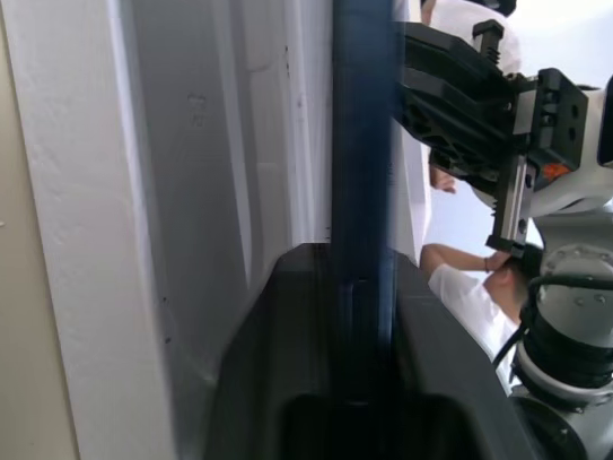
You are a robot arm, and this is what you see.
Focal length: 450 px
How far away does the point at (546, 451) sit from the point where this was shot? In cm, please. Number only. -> 29.7
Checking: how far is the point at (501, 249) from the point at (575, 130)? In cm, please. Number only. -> 5.5
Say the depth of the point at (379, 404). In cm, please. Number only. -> 6.4
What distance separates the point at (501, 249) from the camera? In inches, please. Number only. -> 7.2
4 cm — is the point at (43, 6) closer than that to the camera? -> Nope
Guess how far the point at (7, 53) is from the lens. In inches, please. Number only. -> 3.0
